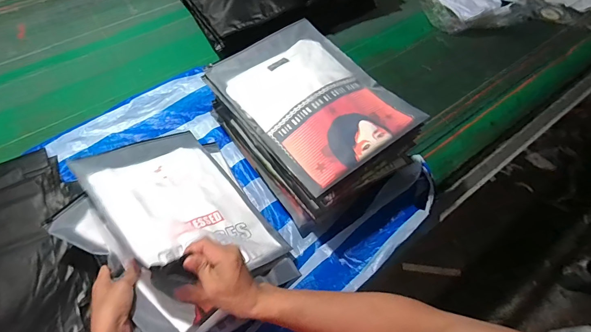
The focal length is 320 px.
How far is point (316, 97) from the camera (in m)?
0.590
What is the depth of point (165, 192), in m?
0.564
